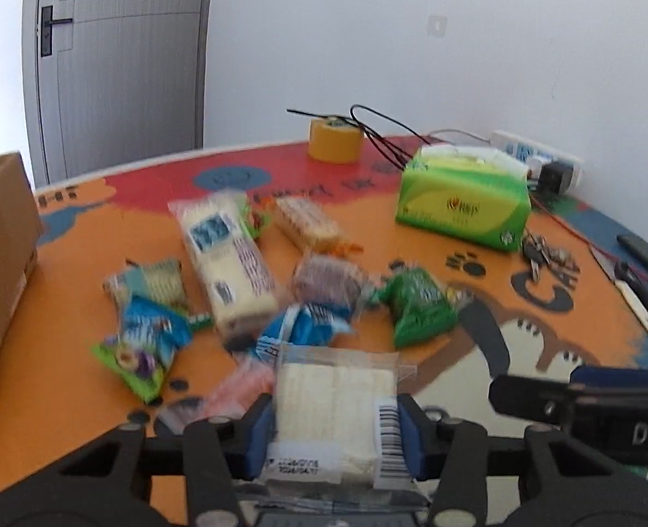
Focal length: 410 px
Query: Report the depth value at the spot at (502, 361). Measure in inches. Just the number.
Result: 10.1
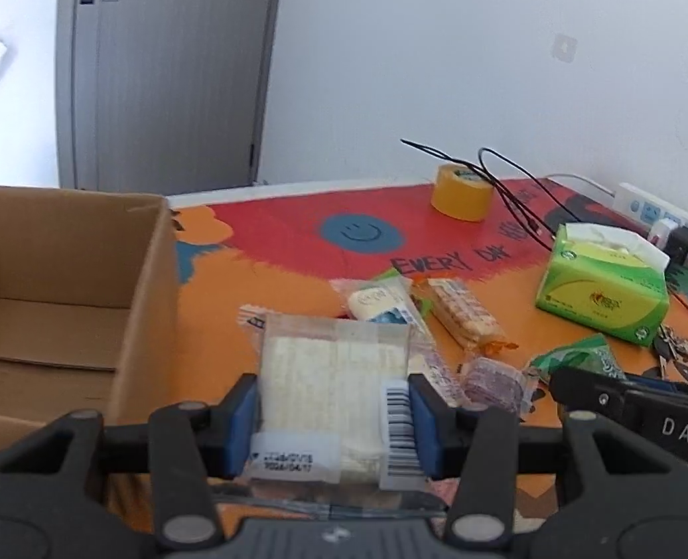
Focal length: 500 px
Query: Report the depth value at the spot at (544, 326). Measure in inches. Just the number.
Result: 17.8
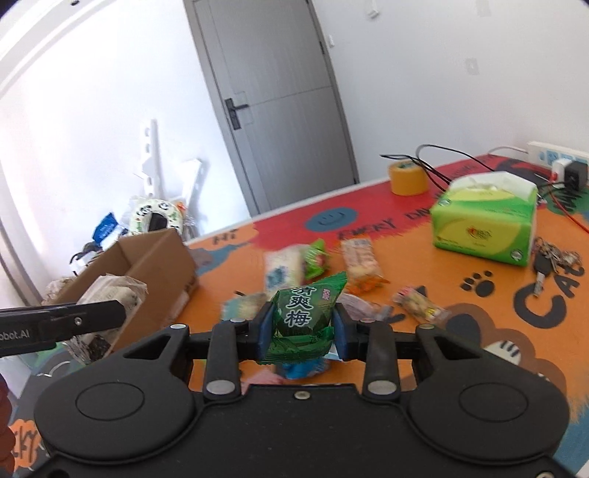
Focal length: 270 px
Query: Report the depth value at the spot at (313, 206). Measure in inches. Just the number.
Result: 22.5
